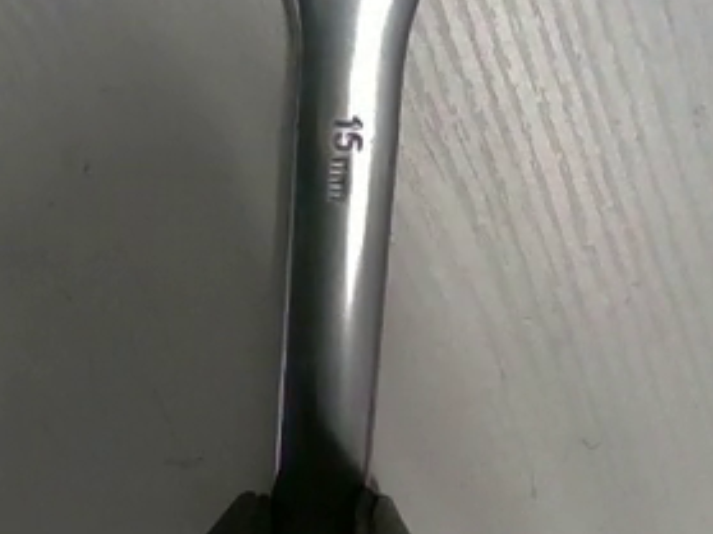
**I'm wondering how far the surface at (604,407) is from the surface at (246,75). A rough figure will do.**
7 cm

**Is the separation between the surface at (604,407) and the camera under 30 cm?**
yes

**Give me the depth of the surface at (696,47). A rough figure will do.**
13 cm

